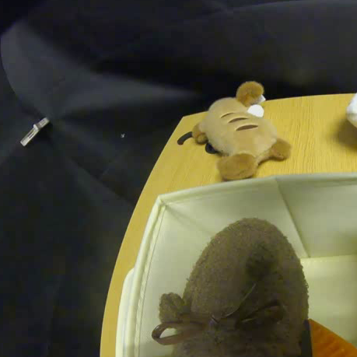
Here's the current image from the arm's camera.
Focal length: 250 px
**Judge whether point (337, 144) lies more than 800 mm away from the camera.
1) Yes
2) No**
2

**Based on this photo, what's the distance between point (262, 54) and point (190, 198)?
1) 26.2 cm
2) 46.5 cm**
2

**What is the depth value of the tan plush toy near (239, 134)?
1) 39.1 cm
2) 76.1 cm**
1

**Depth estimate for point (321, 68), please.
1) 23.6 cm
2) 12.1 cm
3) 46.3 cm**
3

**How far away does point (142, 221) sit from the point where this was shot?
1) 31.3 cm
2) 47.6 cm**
2

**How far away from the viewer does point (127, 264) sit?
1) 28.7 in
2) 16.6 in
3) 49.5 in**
2

